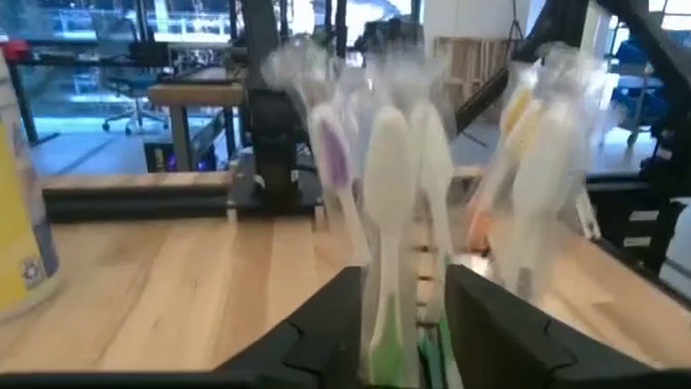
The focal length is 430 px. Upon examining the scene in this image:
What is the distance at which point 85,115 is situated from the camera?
12.842 feet

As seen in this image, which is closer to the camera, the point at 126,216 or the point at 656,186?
the point at 126,216

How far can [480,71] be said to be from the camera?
4.659 meters

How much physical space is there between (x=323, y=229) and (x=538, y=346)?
0.448m

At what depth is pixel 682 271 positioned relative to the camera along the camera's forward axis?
1983 mm

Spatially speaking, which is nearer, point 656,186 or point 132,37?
point 656,186

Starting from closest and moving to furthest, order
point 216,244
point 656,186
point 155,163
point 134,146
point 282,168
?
point 216,244 < point 282,168 < point 656,186 < point 155,163 < point 134,146

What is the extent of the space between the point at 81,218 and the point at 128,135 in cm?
386.4

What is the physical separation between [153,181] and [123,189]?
0.284 ft

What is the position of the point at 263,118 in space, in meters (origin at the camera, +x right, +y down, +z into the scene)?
(-0.092, -0.086, 0.489)

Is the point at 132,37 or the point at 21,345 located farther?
the point at 132,37

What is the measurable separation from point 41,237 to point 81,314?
74 mm

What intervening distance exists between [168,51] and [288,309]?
12.612 feet

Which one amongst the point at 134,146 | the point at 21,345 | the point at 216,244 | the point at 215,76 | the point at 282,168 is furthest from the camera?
the point at 134,146

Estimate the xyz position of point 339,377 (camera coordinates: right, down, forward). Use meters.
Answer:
(-0.001, 0.030, 0.068)

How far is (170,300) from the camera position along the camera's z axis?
1.221 ft

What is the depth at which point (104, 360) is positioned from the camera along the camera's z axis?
30.4 centimetres

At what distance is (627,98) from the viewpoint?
12.142 ft

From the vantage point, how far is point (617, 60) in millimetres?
3813

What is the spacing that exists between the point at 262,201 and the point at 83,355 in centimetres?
26.0

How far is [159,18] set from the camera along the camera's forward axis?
3.885 metres

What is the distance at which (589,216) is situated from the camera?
49.8 centimetres

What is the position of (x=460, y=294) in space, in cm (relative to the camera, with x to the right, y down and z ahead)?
(2.5, 2.2, 9.1)
